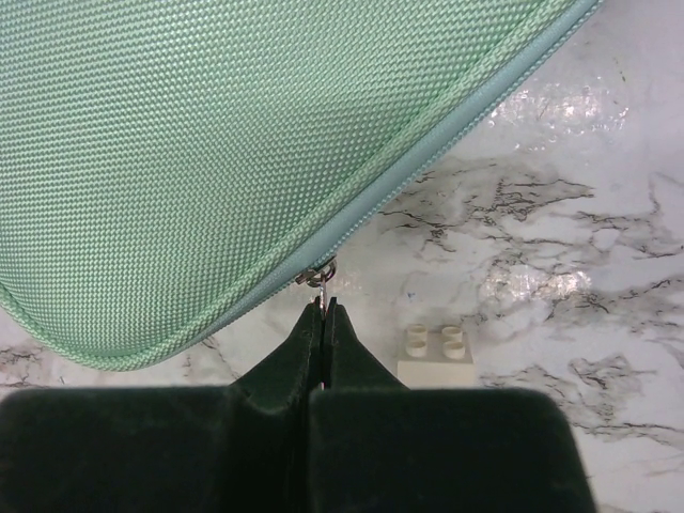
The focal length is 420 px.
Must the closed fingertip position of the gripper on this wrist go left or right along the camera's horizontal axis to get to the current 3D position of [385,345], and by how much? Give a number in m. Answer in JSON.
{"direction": "right", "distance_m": 0.026}

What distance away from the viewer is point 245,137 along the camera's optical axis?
0.347 ft

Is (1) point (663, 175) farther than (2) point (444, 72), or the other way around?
(1) point (663, 175)

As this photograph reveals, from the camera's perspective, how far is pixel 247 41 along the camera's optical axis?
0.104m

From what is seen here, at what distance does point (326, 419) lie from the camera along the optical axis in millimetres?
33

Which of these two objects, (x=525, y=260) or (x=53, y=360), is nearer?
(x=525, y=260)

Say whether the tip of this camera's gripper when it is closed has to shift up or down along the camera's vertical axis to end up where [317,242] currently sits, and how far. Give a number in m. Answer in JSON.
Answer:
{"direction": "up", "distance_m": 0.024}

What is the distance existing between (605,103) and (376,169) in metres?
0.125

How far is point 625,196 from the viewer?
17.5cm

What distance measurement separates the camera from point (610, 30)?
0.162 meters

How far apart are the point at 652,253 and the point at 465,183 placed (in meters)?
0.085

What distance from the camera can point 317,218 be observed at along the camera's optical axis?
105 millimetres

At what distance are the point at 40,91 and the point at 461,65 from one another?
0.115m

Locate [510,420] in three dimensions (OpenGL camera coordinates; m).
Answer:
(0.013, -0.013, -0.032)

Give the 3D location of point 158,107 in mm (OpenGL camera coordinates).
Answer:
(-49, 39, -108)

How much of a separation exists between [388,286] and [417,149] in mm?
111

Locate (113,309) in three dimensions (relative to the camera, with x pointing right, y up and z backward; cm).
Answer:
(-7.1, -1.6, -12.8)

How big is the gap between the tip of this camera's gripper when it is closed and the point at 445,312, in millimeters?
76

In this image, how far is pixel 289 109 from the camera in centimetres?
10.4

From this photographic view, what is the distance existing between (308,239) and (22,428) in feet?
0.256

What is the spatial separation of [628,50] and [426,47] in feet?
0.378

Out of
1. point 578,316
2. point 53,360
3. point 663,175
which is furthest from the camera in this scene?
point 53,360

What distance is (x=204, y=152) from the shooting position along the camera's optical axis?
109 millimetres

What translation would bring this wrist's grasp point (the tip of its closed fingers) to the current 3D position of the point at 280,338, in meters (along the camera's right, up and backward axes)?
(-0.028, -0.023, -0.074)

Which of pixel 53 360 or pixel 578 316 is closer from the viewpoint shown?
pixel 578 316

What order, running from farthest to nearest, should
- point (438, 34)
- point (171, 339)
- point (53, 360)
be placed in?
point (53, 360) > point (171, 339) > point (438, 34)

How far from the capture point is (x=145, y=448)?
0.031 meters
